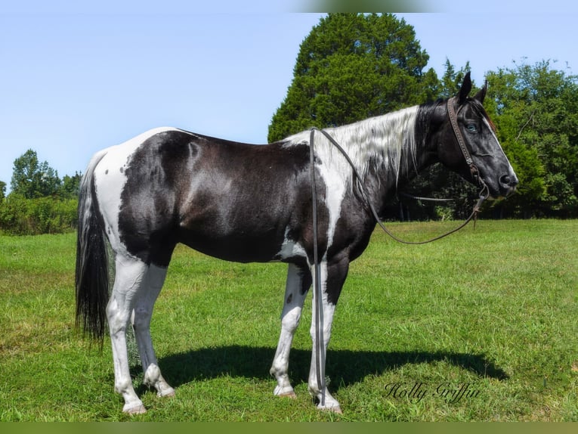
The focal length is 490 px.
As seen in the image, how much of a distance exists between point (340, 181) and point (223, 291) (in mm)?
4811

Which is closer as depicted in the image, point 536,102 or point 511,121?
point 511,121

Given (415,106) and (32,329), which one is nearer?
(415,106)

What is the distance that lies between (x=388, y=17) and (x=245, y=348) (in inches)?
979

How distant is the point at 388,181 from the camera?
13.0 ft

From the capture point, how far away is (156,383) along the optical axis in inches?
159

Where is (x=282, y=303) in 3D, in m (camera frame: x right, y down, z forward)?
(-0.10, 1.28, 7.24)

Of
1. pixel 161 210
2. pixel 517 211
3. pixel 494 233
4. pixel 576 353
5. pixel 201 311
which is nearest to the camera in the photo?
pixel 161 210

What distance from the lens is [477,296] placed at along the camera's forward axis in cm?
760

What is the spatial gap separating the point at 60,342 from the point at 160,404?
223 cm

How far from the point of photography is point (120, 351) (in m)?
3.71

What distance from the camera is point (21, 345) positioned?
5.37 m

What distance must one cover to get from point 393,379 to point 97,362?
9.33 feet

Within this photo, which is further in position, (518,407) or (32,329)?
(32,329)

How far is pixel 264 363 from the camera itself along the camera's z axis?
481cm

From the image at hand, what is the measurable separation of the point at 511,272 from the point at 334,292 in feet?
23.6

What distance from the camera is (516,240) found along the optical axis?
49.6ft

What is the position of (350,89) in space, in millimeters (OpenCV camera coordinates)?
(2938, -6113, 23487)

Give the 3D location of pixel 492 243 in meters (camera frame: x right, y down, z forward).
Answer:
(6.09, 0.78, 14.65)

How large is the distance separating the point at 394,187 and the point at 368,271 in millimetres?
6132

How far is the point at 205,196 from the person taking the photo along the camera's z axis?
12.1 feet

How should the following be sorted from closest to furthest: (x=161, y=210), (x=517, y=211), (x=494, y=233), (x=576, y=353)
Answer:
(x=161, y=210)
(x=576, y=353)
(x=494, y=233)
(x=517, y=211)

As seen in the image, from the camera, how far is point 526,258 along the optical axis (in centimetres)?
1157
